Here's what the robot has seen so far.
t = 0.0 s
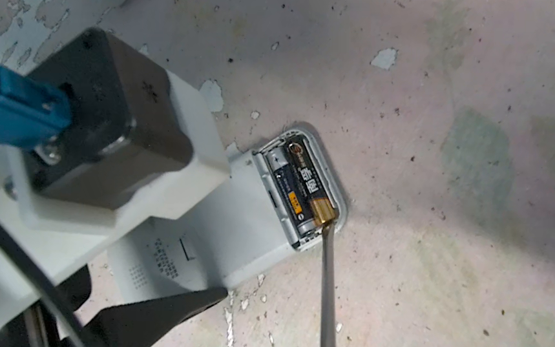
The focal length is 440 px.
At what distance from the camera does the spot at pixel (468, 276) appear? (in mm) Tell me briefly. Maybe 192 mm.
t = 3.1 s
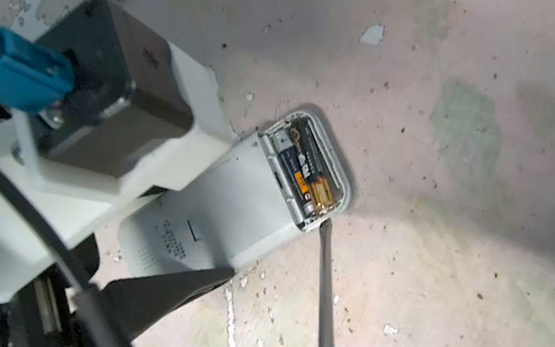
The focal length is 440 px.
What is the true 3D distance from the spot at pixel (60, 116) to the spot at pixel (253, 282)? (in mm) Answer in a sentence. It's about 148 mm.
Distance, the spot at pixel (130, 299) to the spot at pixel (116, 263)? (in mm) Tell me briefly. Best guess: 116 mm.
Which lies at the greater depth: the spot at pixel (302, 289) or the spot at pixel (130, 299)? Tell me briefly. the spot at pixel (302, 289)
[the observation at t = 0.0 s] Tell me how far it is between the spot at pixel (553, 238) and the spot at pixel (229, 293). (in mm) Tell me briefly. Close to 162 mm.
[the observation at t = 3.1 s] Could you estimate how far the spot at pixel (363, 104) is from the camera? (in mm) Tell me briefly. Roughly 221 mm from the viewpoint.
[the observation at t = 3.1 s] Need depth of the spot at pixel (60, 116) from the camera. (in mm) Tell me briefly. 114 mm.
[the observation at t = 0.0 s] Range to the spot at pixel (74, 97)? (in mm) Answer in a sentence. The spot at pixel (74, 97) sits about 110 mm away.
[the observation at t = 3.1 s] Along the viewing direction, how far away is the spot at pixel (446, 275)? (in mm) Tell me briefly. About 197 mm from the camera.
